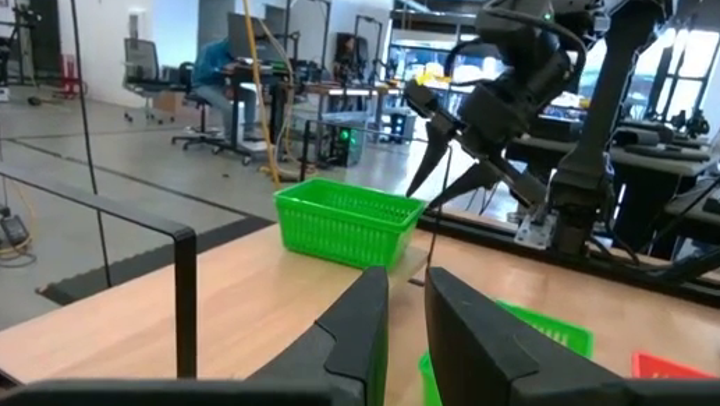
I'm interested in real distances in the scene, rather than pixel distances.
measured distance the spot at pixel (411, 264) to the spot at pixel (212, 186)	344 cm
closer to camera (the spot at pixel (212, 186) vs the spot at pixel (417, 394))	the spot at pixel (417, 394)
Euclidean the spot at pixel (536, 253)–the spot at pixel (417, 394)	42 cm
